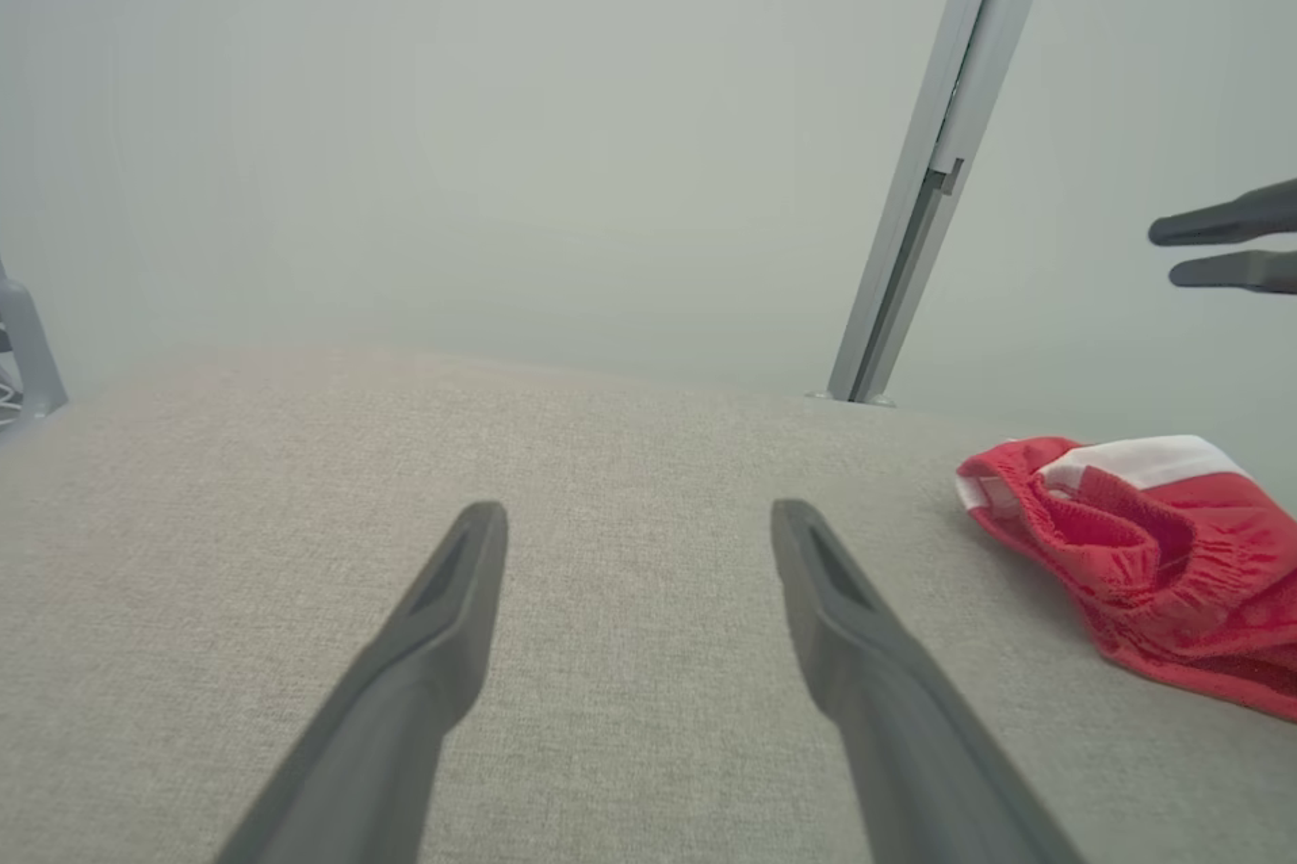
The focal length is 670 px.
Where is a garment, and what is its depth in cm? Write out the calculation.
Location: (1219, 593)
Endpoints: (1167, 683), (1292, 517)
Size in pixels = √((1292 − 1167)² + (683 − 517)²) = 208 px
Real size ≈ 7.7 cm
Depth = focal length × real size ÷ size in pixels = 670 × 7.7 ÷ 208 = 24.8 cm
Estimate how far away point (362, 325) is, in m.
0.768
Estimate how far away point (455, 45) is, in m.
0.616
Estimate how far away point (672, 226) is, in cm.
69.7
